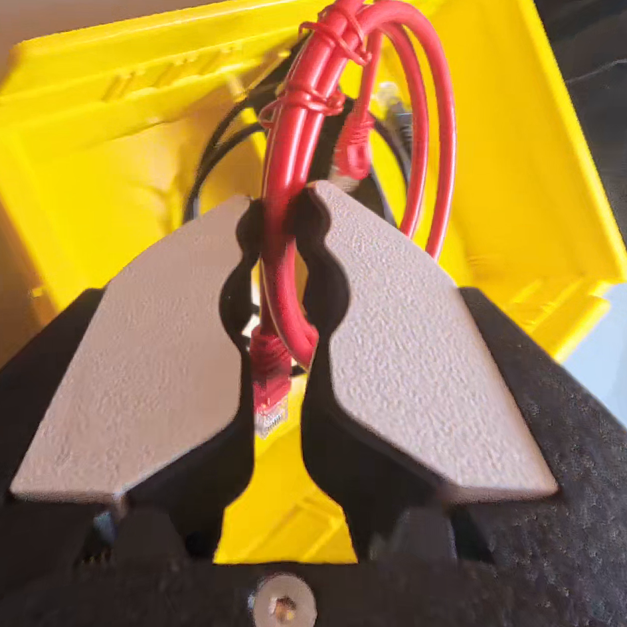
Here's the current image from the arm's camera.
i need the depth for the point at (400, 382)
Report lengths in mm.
80 mm
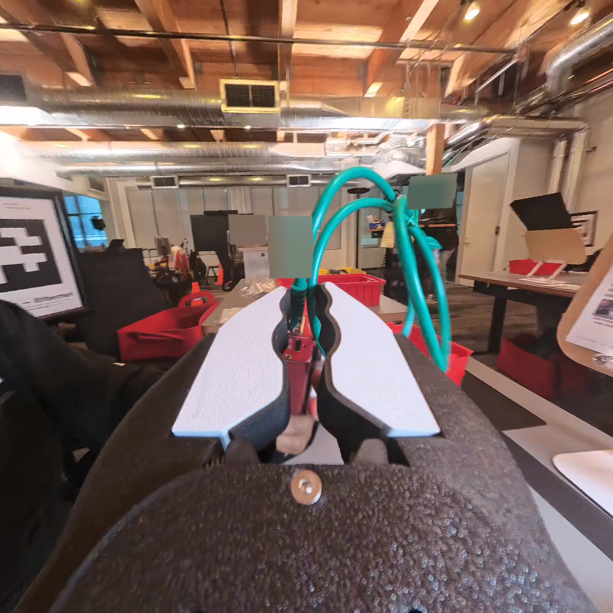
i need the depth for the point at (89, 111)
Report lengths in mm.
3068 mm
